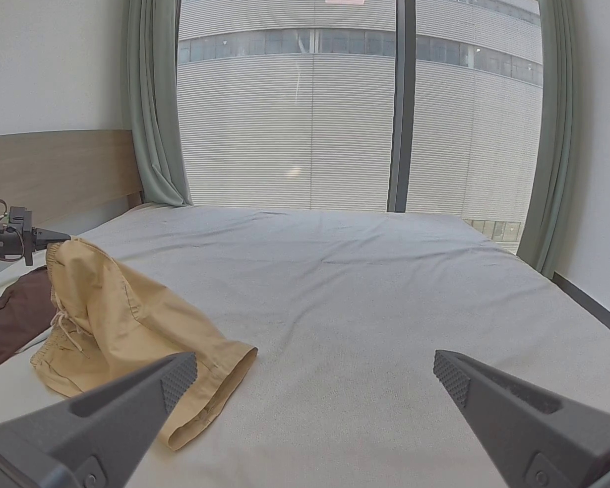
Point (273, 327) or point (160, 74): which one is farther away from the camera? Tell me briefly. Of point (273, 327) and point (160, 74), the one farther from the camera is point (160, 74).
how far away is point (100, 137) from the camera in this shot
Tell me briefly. The camera sees point (100, 137) at a depth of 1096 mm.
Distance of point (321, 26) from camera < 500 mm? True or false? false
